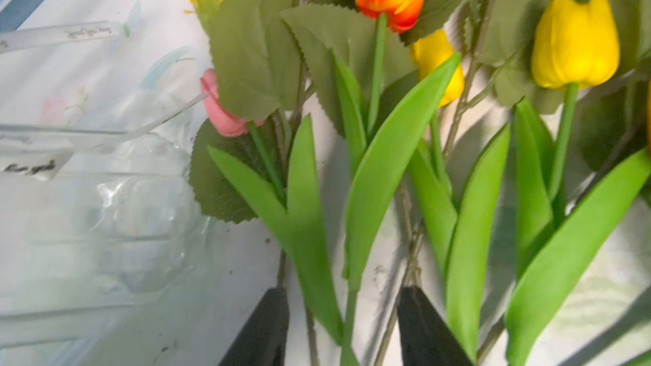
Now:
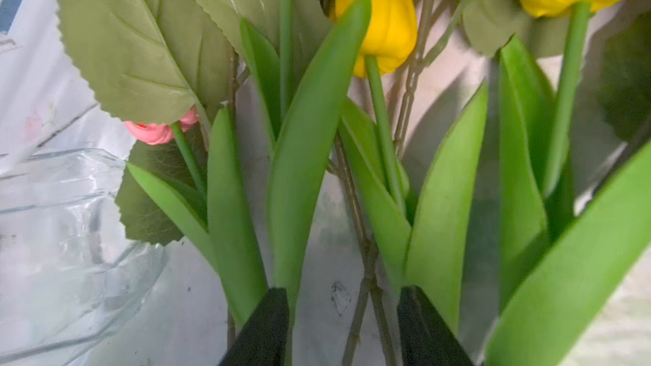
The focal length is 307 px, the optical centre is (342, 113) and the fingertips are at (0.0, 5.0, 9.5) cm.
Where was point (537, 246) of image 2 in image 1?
[546, 232]
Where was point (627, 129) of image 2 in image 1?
[596, 164]
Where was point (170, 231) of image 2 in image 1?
[243, 212]
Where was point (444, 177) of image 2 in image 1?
[481, 185]
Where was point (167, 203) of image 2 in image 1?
[249, 188]
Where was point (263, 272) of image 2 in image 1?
[325, 254]
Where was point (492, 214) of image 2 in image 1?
[507, 215]
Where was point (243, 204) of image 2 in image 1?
[317, 197]
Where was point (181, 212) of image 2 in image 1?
[263, 197]
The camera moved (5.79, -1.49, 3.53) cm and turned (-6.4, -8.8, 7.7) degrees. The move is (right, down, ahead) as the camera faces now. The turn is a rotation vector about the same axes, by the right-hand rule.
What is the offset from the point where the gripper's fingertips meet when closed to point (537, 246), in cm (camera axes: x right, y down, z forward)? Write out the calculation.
In image 1: (546, 232)
Lens distortion: small
Corrected for the turn = (546, 232) rotated by (6.4, 8.8, -7.7) degrees = (627, 173)
Parallax in x = 627 − 537 = 90 px
Pixels from centre = 627 − 342 = 285 px
Depth = (focal length × move right − pixels from centre × move ahead) ÷ parallax = (307 × 5.79 − 285 × 3.53) ÷ 90 = (1777.53 − 1006.05) ÷ 90 = 771.48 ÷ 90 = 8.6 cm
Right of the camera ≈ 5.5 cm
Down from the camera ≈ 3.4 cm
From the fingertips = (right, down, depth) − fingertips = (5.5, 3.4, 8.6) − (0.0, 5.0, 9.5) = (5.5, -1.6, -0.9) cm
If I closed now, would that point be between the fingertips? no
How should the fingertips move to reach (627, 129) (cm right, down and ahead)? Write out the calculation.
In image 1: (596, 164)
Lens distortion: small
Corrected for the turn = (596, 164) rotated by (6.4, 8.8, -7.7) degrees = (689, 92)
Parallax in x = 689 − 627 = 62 px
Pixels from centre = 689 − 342 = 347 px
Depth = (focal length × move right − pixels from centre × move ahead) ÷ parallax = (307 × 5.79 − 347 × 3.53) ÷ 62 = (1777.53 − 1224.91) ÷ 62 = 552.62 ÷ 62 = 8.9 cm
Right of the camera = (x − centre x) × depth ÷ focal length = (627 − 342) × 8.9 ÷ 307 = 8.3 cm
Down from the camera = (y − centre y) × depth ÷ focal length = (129 − 113) × 8.9 ÷ 307 = 0.5 cm
From the fingertips = (right, down, depth) − fingertips = (8.3, 0.5, 8.9) − (0.0, 5.0, 9.5) = (8.3, -4.5, -0.6) cm
If I closed now, would that point be between the fingertips? no
